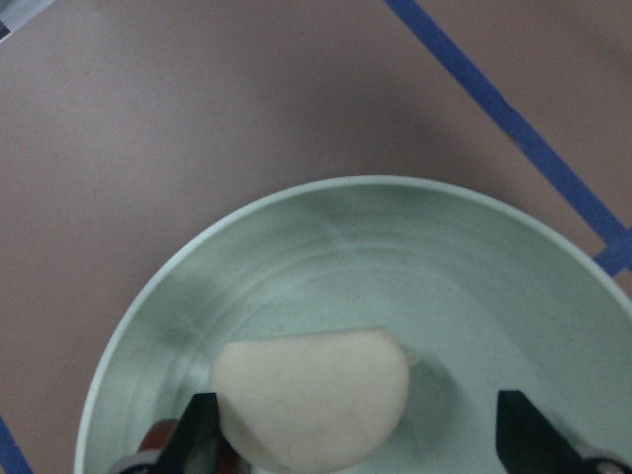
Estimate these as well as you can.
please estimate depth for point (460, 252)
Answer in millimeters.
171 mm
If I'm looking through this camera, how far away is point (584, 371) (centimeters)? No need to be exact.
16 cm
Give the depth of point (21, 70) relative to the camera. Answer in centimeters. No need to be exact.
21 cm
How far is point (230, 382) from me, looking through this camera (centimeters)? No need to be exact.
15 cm
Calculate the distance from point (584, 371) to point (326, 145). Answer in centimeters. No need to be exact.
13 cm
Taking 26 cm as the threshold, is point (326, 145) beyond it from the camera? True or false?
False
